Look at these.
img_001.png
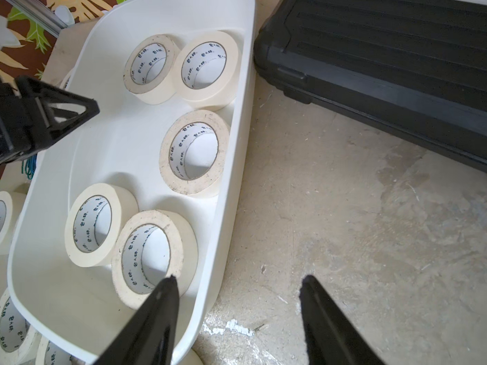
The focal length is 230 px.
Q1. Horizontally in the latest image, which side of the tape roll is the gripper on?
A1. right

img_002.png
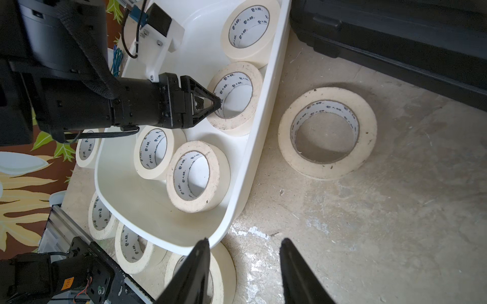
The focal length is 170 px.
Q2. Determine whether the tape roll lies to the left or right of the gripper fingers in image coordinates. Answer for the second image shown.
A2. right

